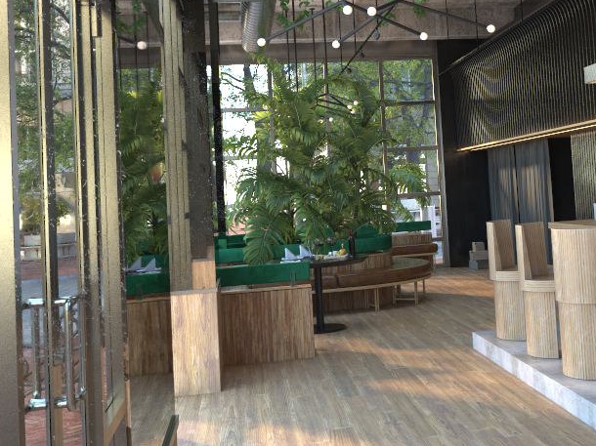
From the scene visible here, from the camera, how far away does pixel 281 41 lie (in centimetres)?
1429

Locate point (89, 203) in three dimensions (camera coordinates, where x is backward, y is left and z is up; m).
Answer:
(-1.88, 0.42, 0.04)

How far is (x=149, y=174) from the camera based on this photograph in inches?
94.4

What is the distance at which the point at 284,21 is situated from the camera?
10280mm

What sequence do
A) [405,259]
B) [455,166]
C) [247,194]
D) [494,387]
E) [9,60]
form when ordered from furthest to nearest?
[455,166]
[405,259]
[247,194]
[494,387]
[9,60]

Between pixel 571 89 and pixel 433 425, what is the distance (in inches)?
217

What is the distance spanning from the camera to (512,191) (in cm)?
1355

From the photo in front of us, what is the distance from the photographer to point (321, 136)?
11.0m

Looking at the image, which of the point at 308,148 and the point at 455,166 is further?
the point at 455,166

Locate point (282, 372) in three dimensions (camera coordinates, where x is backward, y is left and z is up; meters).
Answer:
(-7.40, 0.10, -1.21)

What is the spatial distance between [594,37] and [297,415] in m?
5.28

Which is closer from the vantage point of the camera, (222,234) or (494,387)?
(494,387)

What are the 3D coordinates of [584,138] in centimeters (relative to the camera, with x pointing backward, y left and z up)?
(-1050, -359, 105)

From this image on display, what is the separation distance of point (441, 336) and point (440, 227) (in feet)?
23.1

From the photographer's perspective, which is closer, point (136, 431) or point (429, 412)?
point (136, 431)

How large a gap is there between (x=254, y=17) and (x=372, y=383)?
4.99 metres

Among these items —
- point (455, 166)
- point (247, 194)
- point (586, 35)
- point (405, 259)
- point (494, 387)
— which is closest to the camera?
point (494, 387)

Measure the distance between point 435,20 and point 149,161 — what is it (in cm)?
1260

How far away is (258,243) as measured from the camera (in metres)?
10.6

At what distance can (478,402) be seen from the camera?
580 cm

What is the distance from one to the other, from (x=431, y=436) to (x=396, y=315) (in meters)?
4.86

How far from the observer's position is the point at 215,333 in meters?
6.86

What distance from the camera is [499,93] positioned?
1238 centimetres
